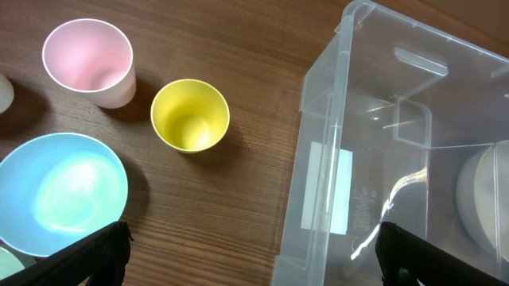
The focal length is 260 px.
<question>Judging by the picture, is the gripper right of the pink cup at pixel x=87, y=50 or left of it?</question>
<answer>right</answer>
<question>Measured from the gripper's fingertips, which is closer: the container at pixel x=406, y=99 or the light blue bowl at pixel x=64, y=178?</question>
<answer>the light blue bowl</answer>
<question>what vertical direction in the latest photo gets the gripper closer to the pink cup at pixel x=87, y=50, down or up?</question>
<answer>up</answer>
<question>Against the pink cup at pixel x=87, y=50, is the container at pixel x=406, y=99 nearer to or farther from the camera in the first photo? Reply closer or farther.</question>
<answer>farther</answer>
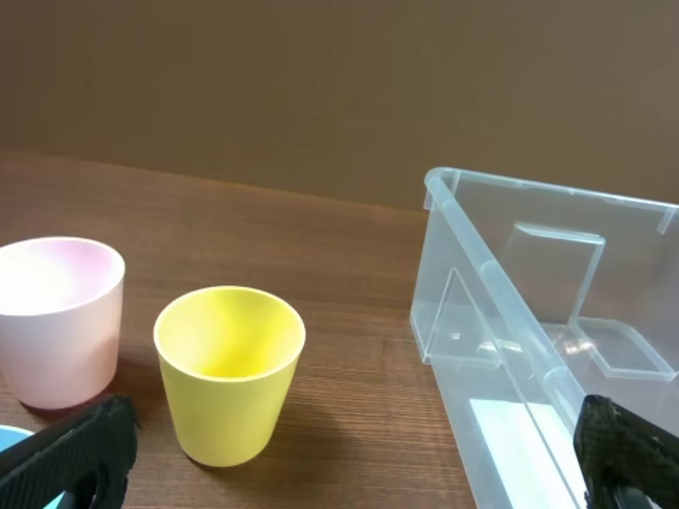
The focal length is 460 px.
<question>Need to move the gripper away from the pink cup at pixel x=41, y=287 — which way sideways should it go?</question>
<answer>right</answer>
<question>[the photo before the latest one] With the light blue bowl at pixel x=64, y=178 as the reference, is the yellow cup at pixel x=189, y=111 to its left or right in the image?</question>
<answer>right</answer>
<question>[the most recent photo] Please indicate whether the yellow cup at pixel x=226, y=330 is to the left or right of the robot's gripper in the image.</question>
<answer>left</answer>
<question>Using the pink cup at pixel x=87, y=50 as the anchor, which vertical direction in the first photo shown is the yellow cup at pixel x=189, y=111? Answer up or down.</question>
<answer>down</answer>
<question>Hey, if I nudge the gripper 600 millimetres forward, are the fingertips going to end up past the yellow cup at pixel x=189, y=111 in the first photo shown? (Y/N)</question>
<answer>Y</answer>
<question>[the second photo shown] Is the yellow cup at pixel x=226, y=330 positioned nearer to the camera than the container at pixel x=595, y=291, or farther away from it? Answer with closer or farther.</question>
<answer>closer</answer>
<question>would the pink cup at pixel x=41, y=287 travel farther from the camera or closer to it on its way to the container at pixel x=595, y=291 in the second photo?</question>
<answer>farther</answer>
